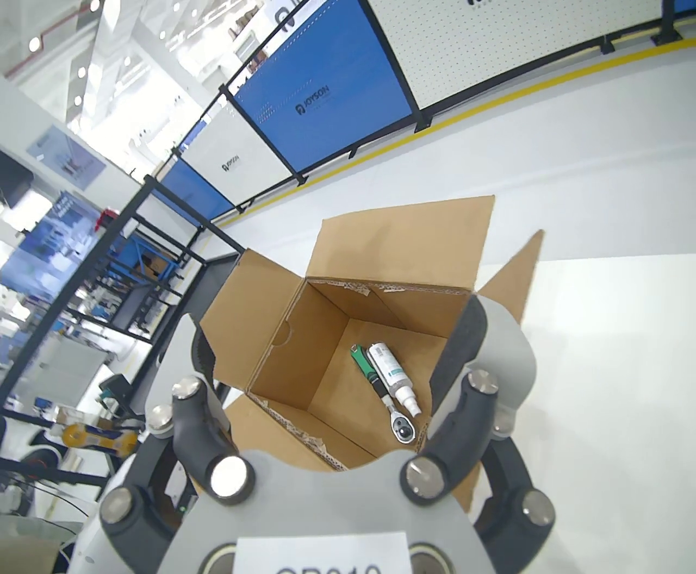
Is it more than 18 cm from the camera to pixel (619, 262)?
Yes
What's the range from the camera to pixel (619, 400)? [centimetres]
27.9 cm
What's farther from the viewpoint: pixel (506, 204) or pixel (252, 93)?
Pixel (252, 93)
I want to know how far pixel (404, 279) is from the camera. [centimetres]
33.7 cm
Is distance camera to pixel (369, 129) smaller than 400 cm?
Yes
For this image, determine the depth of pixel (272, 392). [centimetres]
46.6 cm
